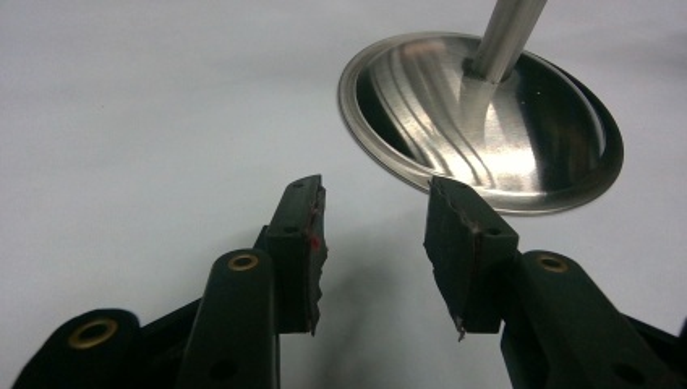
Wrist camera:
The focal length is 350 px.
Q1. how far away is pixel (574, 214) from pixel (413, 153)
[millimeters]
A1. It comes to 72 mm.

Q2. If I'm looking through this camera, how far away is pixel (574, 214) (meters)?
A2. Maybe 0.148 m.

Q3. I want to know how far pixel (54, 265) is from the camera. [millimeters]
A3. The depth is 117 mm.

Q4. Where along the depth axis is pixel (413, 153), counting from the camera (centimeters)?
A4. 15.5 cm, roughly.

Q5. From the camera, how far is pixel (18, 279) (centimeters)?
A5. Maybe 11.3 cm.

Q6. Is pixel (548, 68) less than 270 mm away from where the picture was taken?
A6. yep

